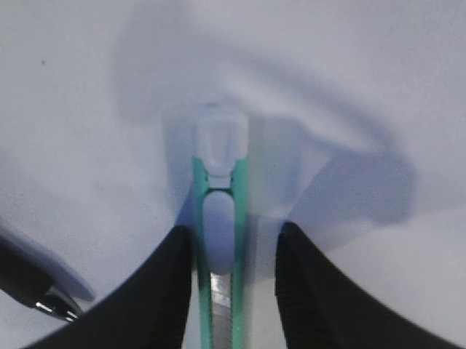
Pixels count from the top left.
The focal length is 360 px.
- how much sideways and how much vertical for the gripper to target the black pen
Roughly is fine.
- left 7 cm, then down 1 cm
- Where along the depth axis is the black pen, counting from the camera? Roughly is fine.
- approx. 12 cm
